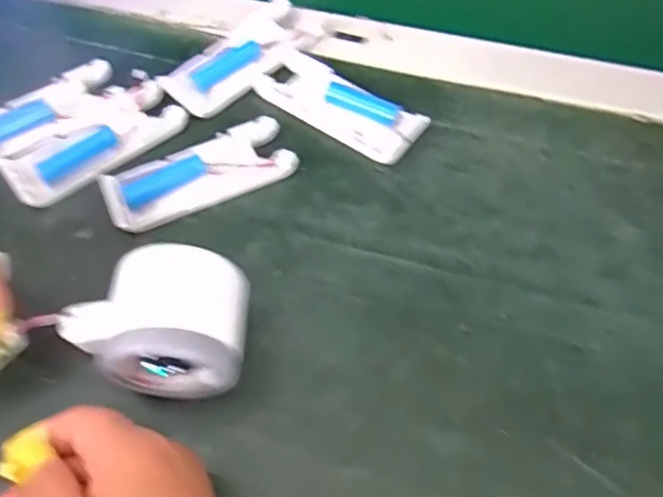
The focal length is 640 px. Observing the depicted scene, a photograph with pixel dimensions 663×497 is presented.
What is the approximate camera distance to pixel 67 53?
0.432 metres

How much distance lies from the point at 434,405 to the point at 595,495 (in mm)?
78

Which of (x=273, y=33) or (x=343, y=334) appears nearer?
(x=343, y=334)

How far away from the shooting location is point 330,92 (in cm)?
38.6

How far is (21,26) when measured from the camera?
440 millimetres

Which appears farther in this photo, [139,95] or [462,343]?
[139,95]

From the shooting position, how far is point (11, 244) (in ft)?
1.139

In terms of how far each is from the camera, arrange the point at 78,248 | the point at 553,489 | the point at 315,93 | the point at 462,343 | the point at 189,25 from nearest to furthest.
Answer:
the point at 553,489
the point at 462,343
the point at 78,248
the point at 315,93
the point at 189,25

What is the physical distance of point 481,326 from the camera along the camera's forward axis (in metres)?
0.326

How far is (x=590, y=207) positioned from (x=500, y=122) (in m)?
0.075

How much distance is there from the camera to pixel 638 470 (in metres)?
0.289

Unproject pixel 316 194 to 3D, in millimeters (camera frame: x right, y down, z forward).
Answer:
(-9, -31, 370)

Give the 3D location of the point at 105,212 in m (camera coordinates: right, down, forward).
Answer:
(-0.129, -0.021, 0.362)

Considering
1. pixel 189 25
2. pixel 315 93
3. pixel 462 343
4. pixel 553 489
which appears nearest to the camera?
pixel 553 489

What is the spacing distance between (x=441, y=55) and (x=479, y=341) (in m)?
0.201

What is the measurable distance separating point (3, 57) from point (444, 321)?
1.141 ft

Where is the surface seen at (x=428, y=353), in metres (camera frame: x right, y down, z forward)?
(0.048, 0.052, 0.319)

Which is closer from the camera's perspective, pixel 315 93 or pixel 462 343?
pixel 462 343

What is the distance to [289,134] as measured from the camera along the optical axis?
0.387 m

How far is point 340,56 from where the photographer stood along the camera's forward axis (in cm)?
42.2

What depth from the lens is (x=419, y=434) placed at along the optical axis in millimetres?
299

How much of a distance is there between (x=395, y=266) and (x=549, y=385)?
0.096 m

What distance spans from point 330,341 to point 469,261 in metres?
0.089
